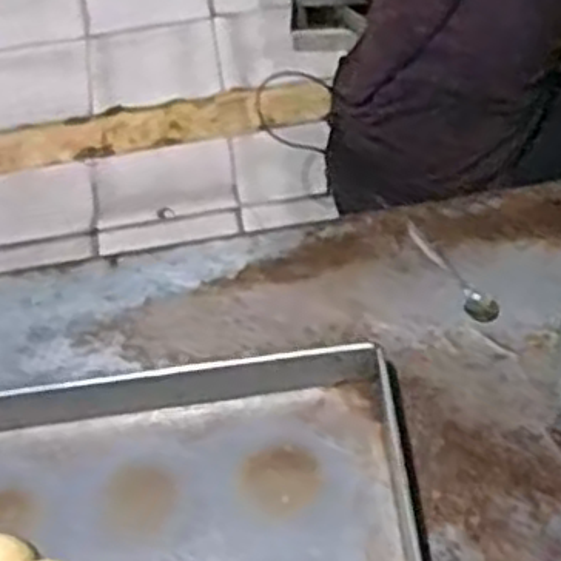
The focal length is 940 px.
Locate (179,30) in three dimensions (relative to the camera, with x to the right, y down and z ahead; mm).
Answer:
(-232, -579, 2335)

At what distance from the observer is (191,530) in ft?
2.622

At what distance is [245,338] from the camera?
0.903 meters

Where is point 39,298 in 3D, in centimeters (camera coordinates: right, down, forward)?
(-23.3, 2.0, 94.0)

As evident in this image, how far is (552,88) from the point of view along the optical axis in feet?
4.788

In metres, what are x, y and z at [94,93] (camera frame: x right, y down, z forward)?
(-0.435, -0.435, 2.352)

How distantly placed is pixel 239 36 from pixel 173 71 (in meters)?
0.178

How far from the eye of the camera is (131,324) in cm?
95.0

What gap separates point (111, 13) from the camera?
2410 millimetres

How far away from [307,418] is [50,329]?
0.281m

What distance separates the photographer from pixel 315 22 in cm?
210.5

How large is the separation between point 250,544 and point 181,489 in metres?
0.080

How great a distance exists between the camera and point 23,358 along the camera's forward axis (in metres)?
0.936

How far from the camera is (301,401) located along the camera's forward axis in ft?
2.745

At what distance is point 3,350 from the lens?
93.0 cm
